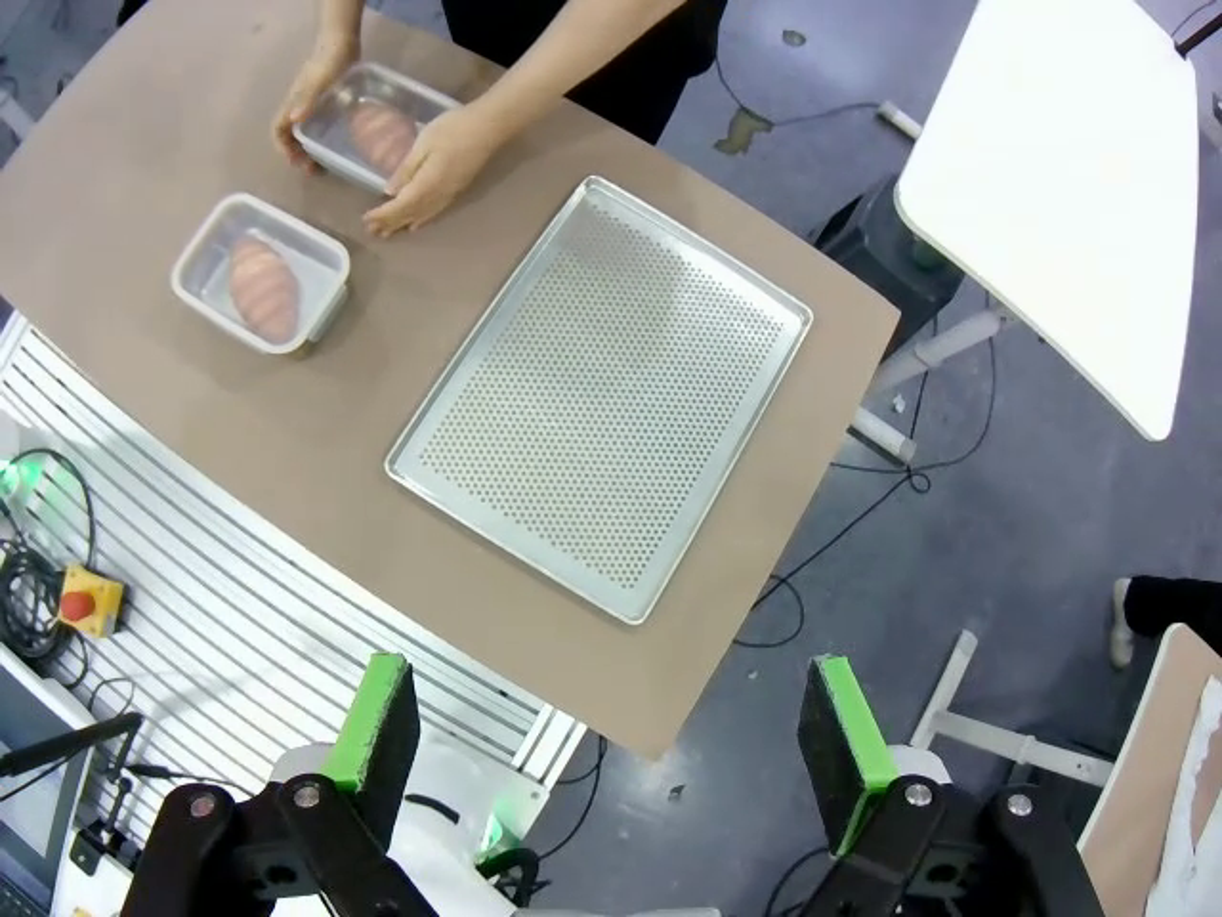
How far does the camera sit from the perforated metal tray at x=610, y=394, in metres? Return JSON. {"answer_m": 0.72}
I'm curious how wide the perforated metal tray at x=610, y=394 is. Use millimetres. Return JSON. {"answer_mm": 309}
